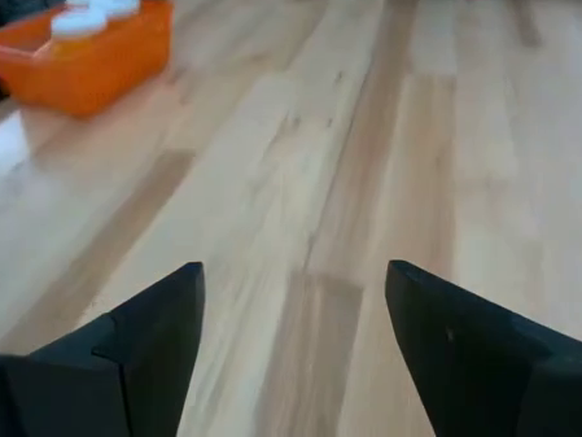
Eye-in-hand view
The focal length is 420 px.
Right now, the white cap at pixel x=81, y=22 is 32 centimetres from the gripper tips.
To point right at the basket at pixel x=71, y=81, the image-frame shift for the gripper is up.
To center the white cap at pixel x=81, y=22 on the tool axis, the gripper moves 16 centimetres to the left and 8 centimetres up.
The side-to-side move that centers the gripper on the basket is 16 centimetres to the left.
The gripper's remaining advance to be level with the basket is 25 centimetres.
